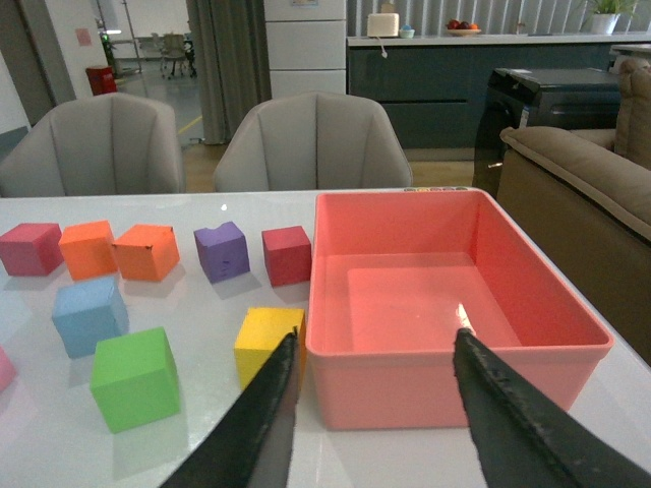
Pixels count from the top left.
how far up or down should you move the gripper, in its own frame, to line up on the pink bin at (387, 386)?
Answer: down: 19.4 cm
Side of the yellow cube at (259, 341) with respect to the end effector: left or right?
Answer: left
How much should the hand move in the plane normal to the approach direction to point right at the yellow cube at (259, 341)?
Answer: left: 7.2 cm, down: 19.8 cm
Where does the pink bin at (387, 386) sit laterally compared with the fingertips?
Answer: right: 4.1 cm
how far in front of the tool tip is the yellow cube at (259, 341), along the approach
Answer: 21.2 cm
